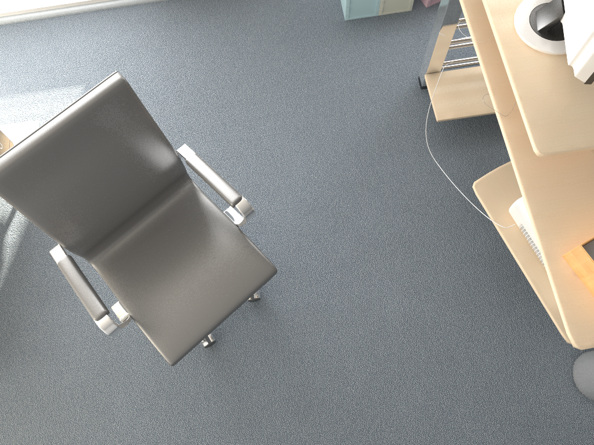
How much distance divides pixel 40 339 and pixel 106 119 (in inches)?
50.1

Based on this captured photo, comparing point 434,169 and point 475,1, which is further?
point 434,169

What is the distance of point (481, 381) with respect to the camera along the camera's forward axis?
2159 mm

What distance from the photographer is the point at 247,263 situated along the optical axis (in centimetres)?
181

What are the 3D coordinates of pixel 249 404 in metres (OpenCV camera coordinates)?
(-0.20, 0.77, 2.17)

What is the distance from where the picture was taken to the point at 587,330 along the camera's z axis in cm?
150

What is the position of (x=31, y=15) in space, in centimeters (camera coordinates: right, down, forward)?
(-149, -117, 289)

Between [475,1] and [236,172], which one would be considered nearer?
[475,1]

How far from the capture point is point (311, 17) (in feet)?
9.30

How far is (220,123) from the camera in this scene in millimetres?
2632

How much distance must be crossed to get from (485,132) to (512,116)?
83 centimetres

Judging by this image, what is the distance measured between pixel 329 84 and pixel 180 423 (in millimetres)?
1772

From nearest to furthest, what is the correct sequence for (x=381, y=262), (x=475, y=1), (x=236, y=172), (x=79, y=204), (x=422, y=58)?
(x=79, y=204) < (x=475, y=1) < (x=381, y=262) < (x=236, y=172) < (x=422, y=58)

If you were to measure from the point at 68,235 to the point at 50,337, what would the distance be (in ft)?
2.88

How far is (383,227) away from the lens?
2.40 metres

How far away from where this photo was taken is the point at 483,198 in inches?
84.0

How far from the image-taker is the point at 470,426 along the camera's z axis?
210 cm

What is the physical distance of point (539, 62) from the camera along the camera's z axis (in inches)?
64.3

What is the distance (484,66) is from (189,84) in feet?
5.02

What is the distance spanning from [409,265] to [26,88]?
7.22 feet

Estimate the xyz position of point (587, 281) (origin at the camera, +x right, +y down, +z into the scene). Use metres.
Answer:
(0.86, 0.17, 1.52)

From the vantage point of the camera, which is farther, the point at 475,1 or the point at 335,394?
the point at 335,394

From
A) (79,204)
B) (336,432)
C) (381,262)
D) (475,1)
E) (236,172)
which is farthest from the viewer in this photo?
(236,172)
